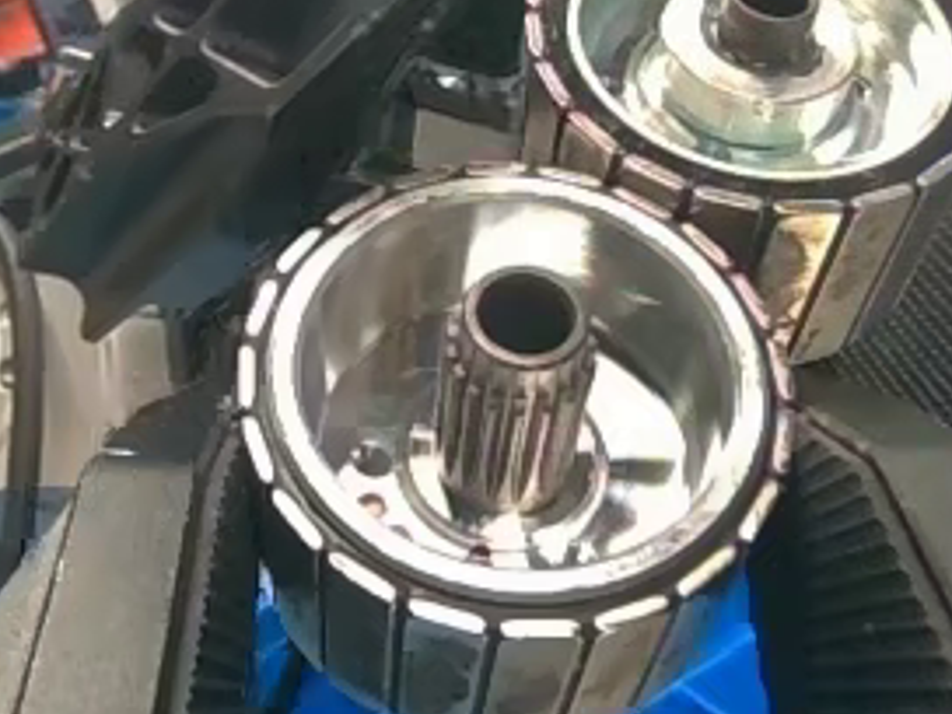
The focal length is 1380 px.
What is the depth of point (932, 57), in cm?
9.4
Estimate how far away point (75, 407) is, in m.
0.22
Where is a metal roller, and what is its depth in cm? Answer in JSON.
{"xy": [519, 439], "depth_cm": 8.1}
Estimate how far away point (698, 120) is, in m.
0.09
